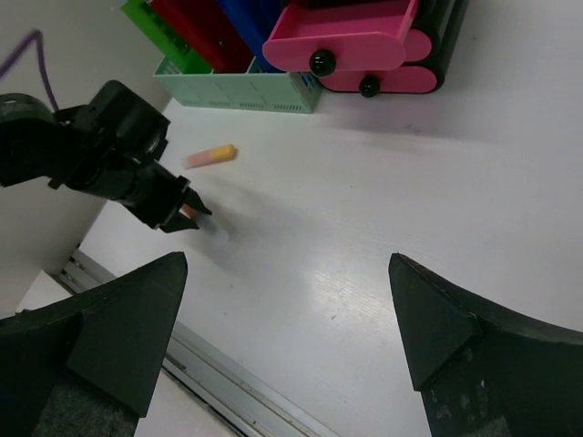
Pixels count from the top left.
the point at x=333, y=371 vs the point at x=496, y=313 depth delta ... 323 mm.
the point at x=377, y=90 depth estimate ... 509 mm.
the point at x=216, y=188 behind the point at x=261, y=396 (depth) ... 176 mm.
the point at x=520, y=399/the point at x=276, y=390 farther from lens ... The point at x=276, y=390.
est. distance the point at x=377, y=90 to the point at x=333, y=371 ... 379 mm.
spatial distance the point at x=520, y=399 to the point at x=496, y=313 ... 25 mm.
